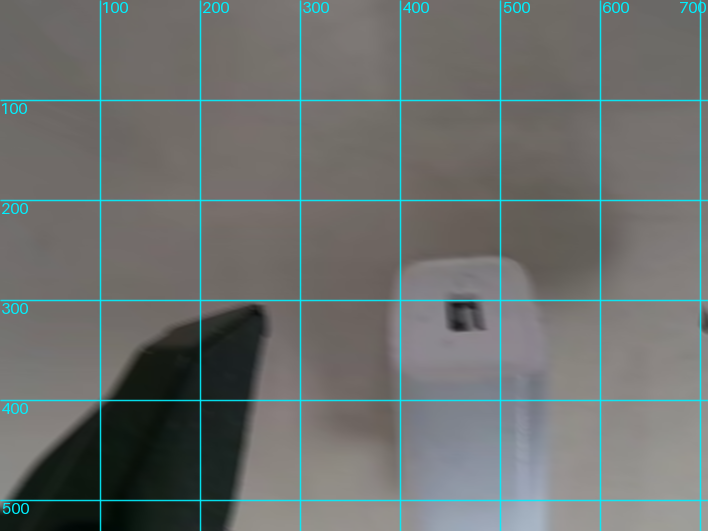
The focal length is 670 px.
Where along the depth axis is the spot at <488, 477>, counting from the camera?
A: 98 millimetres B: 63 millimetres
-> A
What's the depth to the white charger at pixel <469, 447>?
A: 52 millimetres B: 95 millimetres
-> B
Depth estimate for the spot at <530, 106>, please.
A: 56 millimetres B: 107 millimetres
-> B
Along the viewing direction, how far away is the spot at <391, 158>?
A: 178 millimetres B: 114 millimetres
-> B
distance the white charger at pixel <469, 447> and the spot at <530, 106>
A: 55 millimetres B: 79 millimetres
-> A
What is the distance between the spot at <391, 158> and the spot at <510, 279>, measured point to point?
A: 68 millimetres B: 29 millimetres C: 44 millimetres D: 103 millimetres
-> B
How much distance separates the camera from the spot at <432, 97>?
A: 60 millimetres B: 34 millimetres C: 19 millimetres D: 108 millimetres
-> D
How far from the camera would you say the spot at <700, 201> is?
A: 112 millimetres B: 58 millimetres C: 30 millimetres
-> A
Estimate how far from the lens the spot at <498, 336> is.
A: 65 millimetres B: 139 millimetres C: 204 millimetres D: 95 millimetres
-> D
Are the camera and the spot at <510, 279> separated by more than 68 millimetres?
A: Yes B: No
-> A
